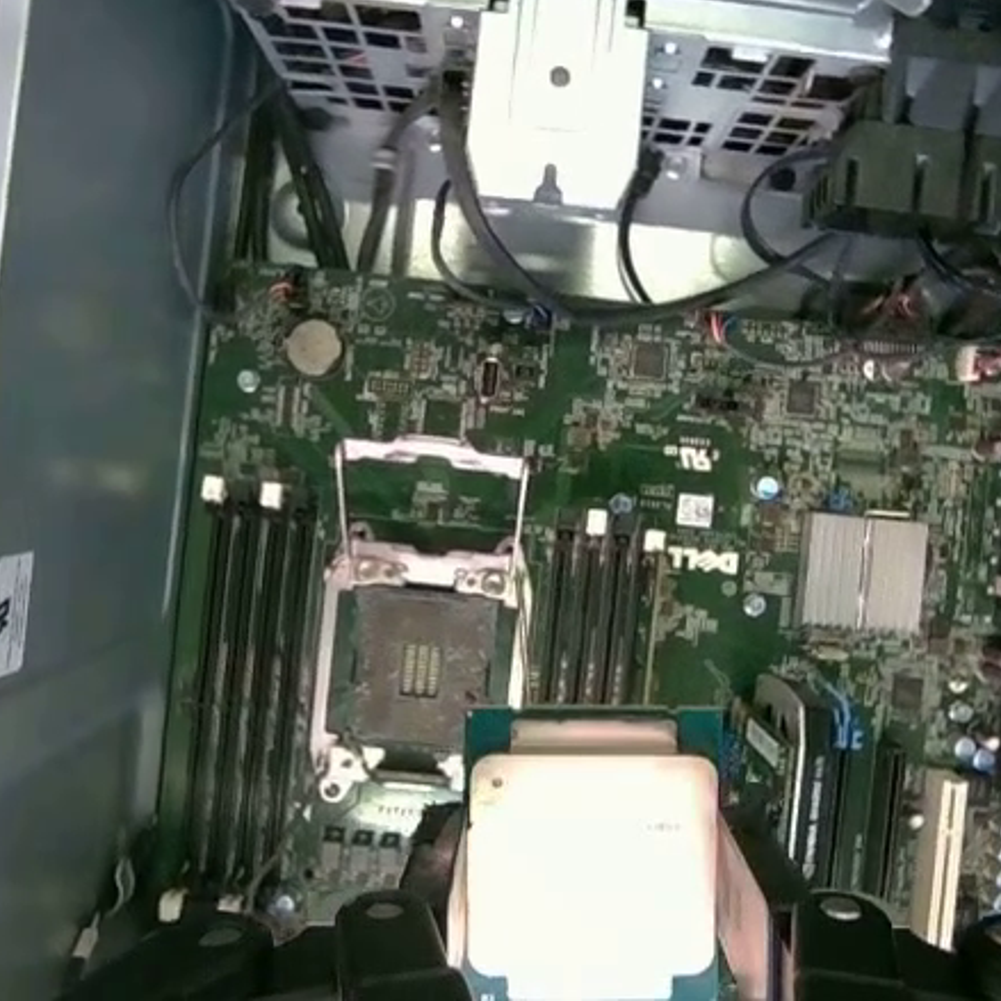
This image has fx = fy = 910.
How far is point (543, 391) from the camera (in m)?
0.337
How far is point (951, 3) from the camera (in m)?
0.256
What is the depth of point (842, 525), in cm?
33.1
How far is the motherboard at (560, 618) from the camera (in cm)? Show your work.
Physical span ≈ 30.5 cm
Endpoints: (181, 587), (993, 655)
Span in pixels = √((993 − 181)² + (655 − 587)²) = 815 px
Depth = focal length × physical span ÷ span in pixels = 910 × 30.5 ÷ 815 = 34.1 cm
